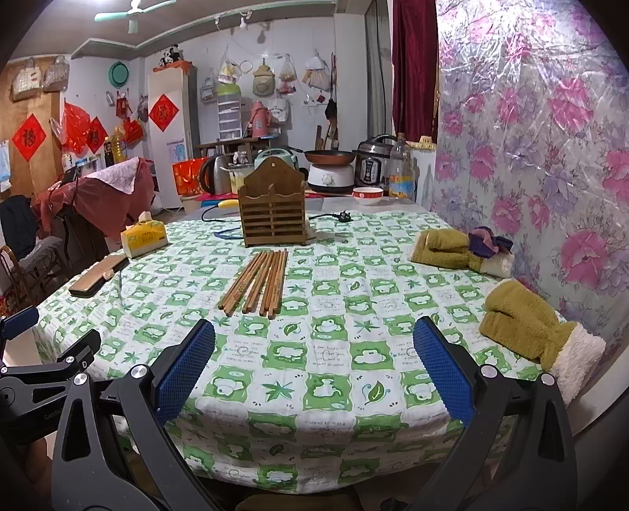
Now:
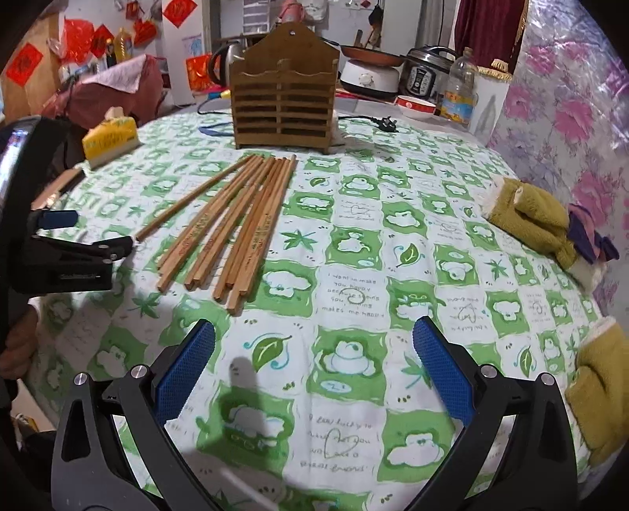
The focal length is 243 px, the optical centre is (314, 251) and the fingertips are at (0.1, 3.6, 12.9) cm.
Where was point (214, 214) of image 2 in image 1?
[247, 283]
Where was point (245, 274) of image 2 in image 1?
[273, 303]
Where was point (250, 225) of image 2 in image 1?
[269, 285]
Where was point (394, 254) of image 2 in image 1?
[347, 287]
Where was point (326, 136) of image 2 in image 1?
[303, 234]
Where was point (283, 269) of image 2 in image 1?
[291, 300]
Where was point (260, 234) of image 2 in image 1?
[277, 288]
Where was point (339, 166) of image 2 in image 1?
[313, 251]
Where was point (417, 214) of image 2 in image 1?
[360, 267]
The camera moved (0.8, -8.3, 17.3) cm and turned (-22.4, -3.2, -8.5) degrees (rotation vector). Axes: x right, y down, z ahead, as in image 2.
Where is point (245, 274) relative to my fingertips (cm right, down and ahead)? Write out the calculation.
Same point in image 1: (273, 303)
Lens distortion: small
Corrected for the turn = (273, 303) rotated by (22.4, 3.2, 8.5) degrees = (287, 201)
Shift in y = 201 - 274 = -73 px
Pixels from centre = 201 - 251 = -50 px
Depth = (focal length * move down - pixels from centre * move ahead) / shift = (243 * (-8.3) - (-50) * 17.3) / (-73) = (-2016.9 - (-865)) / (-73) = -1151.9 / (-73) = 15.8 cm
Right of the camera ≈ -4.7 cm
Down from the camera ≈ 1.5 cm
From the fingertips = (right, down, depth) - fingertips = (-4.7, 1.5, 15.8) - (0.1, 3.6, 12.9) = (-4.8, -2.1, 2.9) cm
Between the fingers? no
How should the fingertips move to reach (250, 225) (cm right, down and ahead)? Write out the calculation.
Same point in image 1: (269, 285)
Lens distortion: small
Corrected for the turn = (269, 285) rotated by (22.4, 3.2, 8.5) degrees = (285, 183)
Shift in y = 183 - 225 = -42 px
Pixels from centre = 183 - 251 = -68 px
Depth = (focal length * move down - pixels from centre * move ahead) / shift = (243 * (-8.3) - (-68) * 17.3) / (-42) = (-2016.9 - (-1176.4)) / (-42) = -840.5 / (-42) = 20.0 cm
Right of the camera ≈ -5.5 cm
Down from the camera ≈ -2.3 cm
From the fingertips = (right, down, depth) - fingertips = (-5.5, -2.3, 20.0) - (0.1, 3.6, 12.9) = (-5.6, -5.9, 7.1) cm
Between the fingers? no
